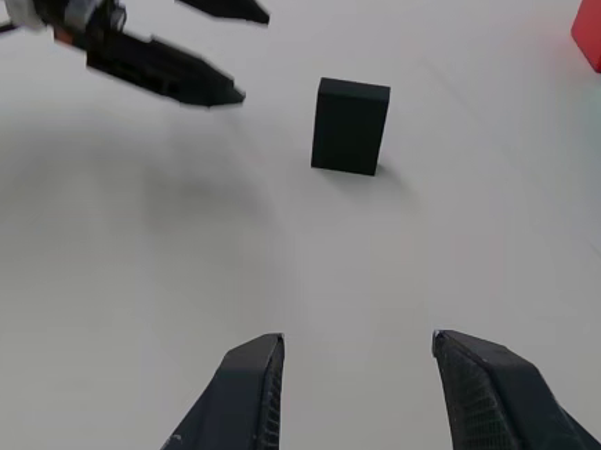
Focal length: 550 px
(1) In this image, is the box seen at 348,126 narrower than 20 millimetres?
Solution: No.
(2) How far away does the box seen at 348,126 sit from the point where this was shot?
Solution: About 33.8 centimetres.
